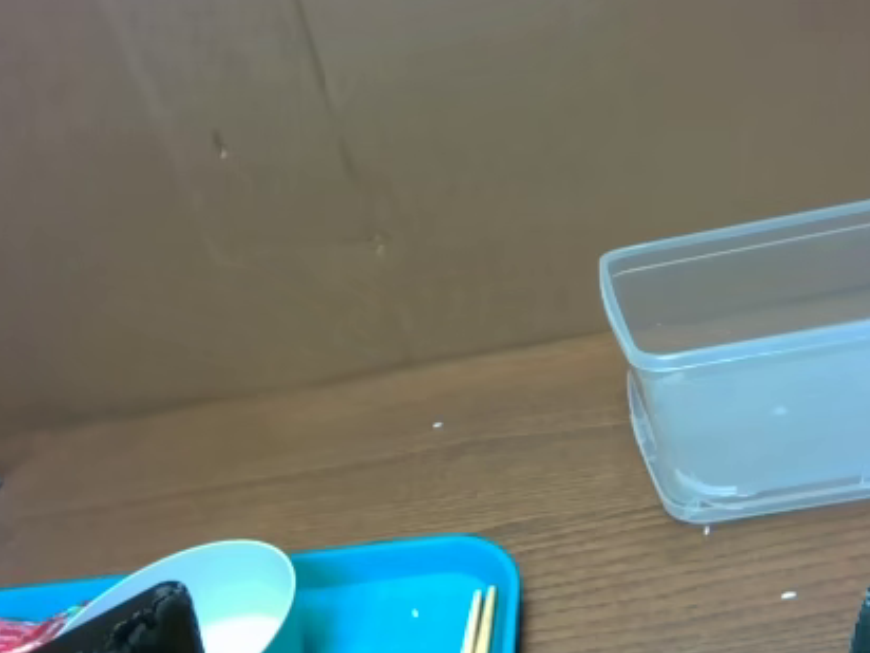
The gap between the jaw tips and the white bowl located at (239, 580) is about 12.5 inches.
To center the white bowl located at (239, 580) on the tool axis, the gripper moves 6.0 inches left and 7.2 inches down.
